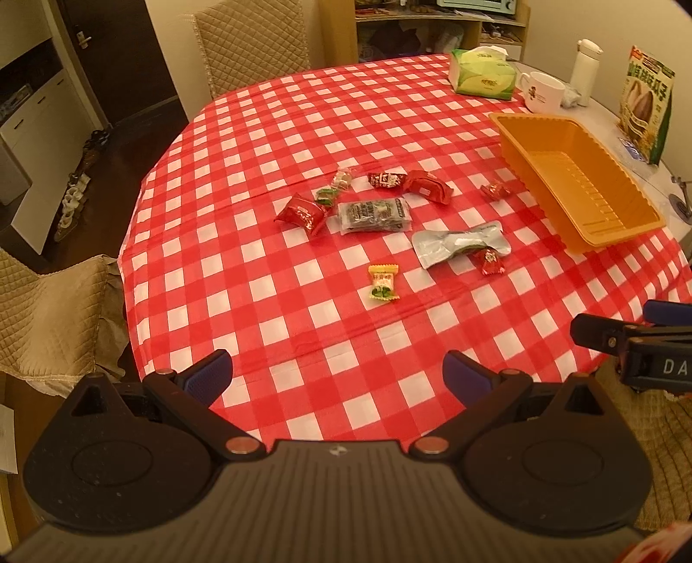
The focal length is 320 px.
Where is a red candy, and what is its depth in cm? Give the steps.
Pixel: (301, 211)
Opposite edges: (285, 206), (323, 225)
Apparent span = √((323 − 285)² + (225 − 206)²) = 42 px
Physical span ≈ 5.1 cm
Depth = focal length × physical span ÷ apparent span = 320 × 5.1 ÷ 42 = 38.9 cm
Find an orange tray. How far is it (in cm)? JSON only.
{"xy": [592, 202], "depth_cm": 39.3}
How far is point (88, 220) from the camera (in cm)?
162.4
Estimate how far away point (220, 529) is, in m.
0.036
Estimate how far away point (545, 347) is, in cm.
28.8
